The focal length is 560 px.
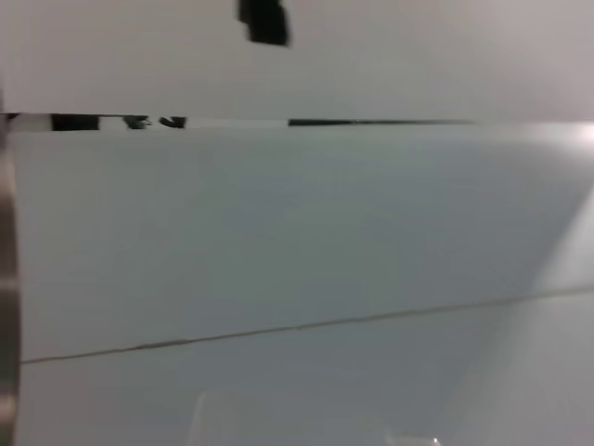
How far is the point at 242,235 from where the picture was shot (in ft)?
2.32

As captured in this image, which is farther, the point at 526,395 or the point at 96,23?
the point at 96,23

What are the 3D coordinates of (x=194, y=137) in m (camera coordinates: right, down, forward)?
(-0.163, -0.130, 0.846)

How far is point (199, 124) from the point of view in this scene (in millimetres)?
865

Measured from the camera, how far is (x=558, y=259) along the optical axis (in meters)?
0.78

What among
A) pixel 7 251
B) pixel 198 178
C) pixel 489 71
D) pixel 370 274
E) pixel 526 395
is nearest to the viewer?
pixel 7 251

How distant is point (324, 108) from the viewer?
899 millimetres

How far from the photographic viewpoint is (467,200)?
84.3cm

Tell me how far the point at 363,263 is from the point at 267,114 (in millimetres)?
311

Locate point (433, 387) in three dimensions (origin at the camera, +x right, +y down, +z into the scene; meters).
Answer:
(0.136, 0.171, 0.591)

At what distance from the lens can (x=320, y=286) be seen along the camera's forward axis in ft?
2.18

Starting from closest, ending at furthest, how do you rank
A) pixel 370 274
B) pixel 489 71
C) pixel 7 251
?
pixel 7 251
pixel 370 274
pixel 489 71

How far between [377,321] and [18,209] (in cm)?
44.8

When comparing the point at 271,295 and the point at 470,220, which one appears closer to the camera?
the point at 271,295

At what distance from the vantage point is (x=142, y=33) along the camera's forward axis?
74.8cm

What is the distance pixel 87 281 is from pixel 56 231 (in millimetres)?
90

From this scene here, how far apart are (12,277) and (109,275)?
371 mm

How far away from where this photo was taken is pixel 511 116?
3.326ft

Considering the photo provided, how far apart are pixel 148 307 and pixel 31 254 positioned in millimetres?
153

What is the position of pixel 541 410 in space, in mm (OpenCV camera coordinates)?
(252, 196, 599)

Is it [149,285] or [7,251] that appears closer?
[7,251]

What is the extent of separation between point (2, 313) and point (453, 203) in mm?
679

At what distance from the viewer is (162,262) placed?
656 millimetres
